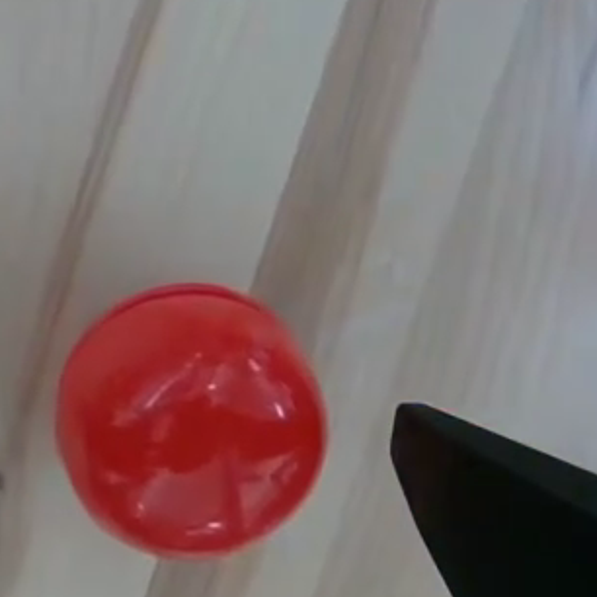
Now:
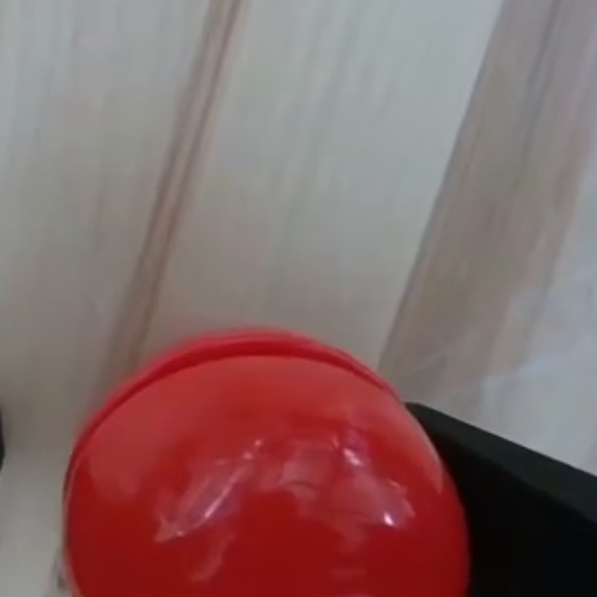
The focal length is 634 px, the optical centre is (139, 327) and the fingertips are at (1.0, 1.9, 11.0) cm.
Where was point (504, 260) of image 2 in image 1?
[328, 248]
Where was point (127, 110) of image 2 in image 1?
[60, 122]
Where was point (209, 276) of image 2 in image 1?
[112, 261]
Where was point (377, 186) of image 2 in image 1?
[236, 193]
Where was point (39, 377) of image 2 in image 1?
out of view
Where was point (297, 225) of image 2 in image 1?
[178, 221]
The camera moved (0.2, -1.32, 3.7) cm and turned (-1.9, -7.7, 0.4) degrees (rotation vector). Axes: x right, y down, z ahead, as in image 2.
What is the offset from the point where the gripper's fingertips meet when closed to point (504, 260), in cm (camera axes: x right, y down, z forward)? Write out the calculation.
In image 1: (328, 248)
Lens distortion: small
Without the rotation = (328, 248) rotated by (1.9, 7.7, -0.4) degrees = (426, 220)
Parallax in x = 426 - 504 = -78 px
Pixels from centre = 426 - 139 = 287 px
Depth = (focal length × move right - pixels from centre × move ahead) / parallax = (634 × 0.2 - 287 × 3.7) / (-78) = (126.8 - 1061.9) / (-78) = -935.1 / (-78) = 12.0 cm
Right of the camera = (x - centre x) × depth / focal length = (504 - 139) × 12.0 / 634 = 6.9 cm
Down from the camera = (y - centre y) × depth / focal length = (260 - 327) × 12.0 / 634 = -1.3 cm
Offset = (right, down, depth) - fingertips = (6.9, -1.3, 12.0) - (1.0, 1.9, 11.0) = (5.9, -3.2, 1.0) cm
Between the fingers? no
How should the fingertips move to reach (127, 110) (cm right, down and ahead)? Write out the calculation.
In image 1: (60, 122)
Lens distortion: small, but the parallax is too slight for a reliable depth
Estimated depth ≈ 10.3 cm
Right of the camera = (x - centre x) × depth / focal length = (127 - 139) × 10.3 / 634 = -0.2 cm
Down from the camera = (y - centre y) × depth / focal length = (110 - 327) × 10.3 / 634 = -3.5 cm
Offset = (right, down, depth) - fingertips = (-0.2, -3.5, 10.3) - (1.0, 1.9, 11.0) = (-1.2, -5.4, -0.7) cm
Between the fingers? no
